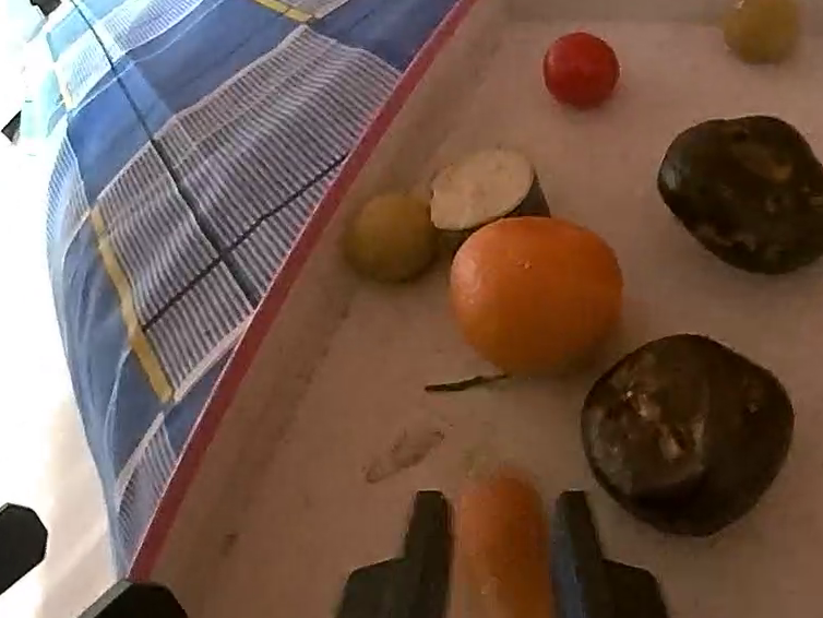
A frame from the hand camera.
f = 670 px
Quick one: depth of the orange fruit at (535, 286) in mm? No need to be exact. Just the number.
148
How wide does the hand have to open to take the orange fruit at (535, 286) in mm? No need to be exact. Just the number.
40
